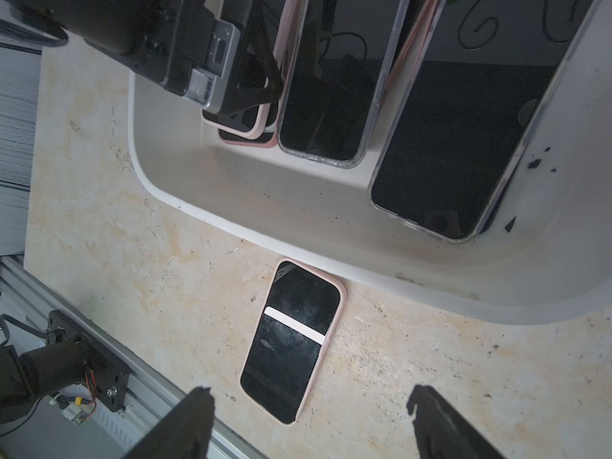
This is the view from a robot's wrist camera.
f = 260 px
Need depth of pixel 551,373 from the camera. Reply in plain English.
The camera is 0.171m from pixel 551,373.
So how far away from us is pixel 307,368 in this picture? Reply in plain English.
Around 0.242m.
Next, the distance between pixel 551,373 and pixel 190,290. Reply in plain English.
Close to 0.348m.
